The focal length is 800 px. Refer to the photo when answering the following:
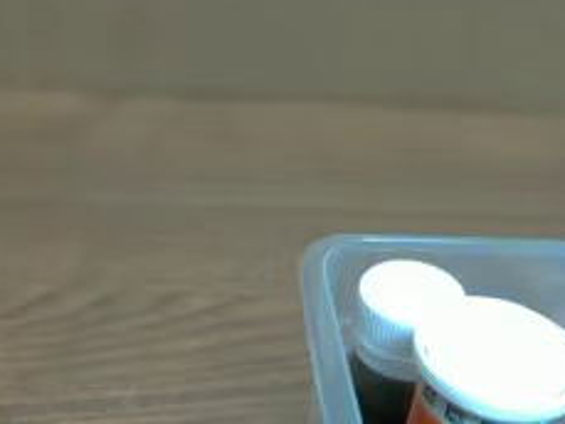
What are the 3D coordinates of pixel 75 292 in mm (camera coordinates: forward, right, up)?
(393, -104, -40)

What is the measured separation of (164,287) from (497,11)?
0.358 m

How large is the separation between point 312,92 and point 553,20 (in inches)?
7.36

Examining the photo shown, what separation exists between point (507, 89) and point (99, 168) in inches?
13.06

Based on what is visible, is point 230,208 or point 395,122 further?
point 395,122

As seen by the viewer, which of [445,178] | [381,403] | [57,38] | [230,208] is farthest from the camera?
[57,38]

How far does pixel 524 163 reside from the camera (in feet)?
1.884

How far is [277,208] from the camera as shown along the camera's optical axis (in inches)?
19.09

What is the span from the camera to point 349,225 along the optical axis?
0.477 meters

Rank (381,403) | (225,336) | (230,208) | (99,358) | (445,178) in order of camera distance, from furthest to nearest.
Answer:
(445,178) > (230,208) > (225,336) > (99,358) > (381,403)

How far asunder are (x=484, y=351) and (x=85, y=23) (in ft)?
1.586

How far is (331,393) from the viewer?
212mm

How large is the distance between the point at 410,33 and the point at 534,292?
0.365m

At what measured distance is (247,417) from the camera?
335 millimetres

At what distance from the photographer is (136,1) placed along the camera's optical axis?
0.577 metres

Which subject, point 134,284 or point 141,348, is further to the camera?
point 134,284

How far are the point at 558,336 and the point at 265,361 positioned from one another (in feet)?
0.687

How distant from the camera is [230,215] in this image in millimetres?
473

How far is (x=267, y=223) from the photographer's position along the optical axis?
47.0 centimetres

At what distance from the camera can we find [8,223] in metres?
0.438

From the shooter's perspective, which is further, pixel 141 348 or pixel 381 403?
pixel 141 348

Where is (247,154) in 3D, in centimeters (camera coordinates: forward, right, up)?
(54.2, -2.5, 3.9)

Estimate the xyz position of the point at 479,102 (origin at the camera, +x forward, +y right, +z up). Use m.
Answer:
(0.652, 0.153, 0.087)
